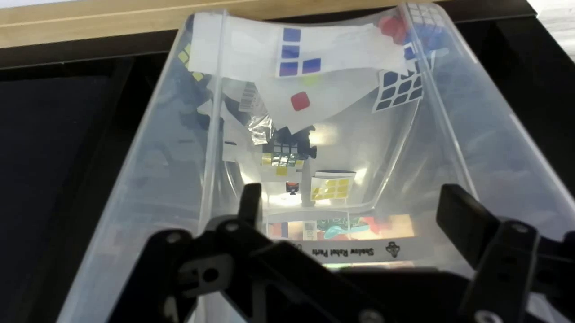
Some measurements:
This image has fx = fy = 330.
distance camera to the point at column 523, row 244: 108 mm
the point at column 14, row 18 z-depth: 335 mm
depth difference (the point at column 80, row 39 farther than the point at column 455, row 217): 198 mm
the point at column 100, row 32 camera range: 341 mm
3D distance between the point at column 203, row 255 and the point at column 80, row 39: 341 mm
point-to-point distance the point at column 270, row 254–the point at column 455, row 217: 95 mm
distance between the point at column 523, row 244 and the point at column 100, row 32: 393 mm
